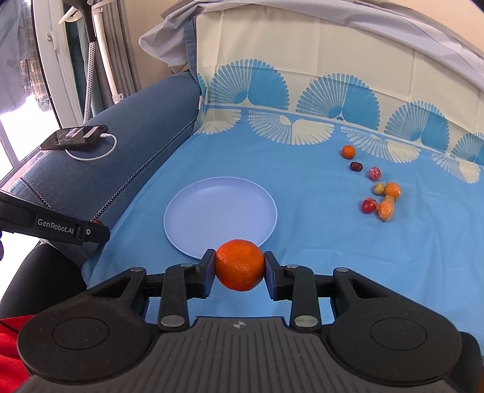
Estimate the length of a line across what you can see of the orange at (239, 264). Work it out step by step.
Physical size ≈ 3.2 cm
Edges: (239, 239), (239, 291)
Size in pixels = 291 − 239 = 52 px
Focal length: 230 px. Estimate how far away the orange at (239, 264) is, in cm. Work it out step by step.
Depth = focal length × physical size ÷ size in pixels = 230 × 3.2 ÷ 52 = 14.2 cm
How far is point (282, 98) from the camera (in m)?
0.670
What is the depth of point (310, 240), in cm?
37.4
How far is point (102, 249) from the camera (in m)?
0.355
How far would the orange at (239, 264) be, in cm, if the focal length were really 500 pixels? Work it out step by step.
Depth = focal length × physical size ÷ size in pixels = 500 × 3.2 ÷ 52 = 30.8 cm
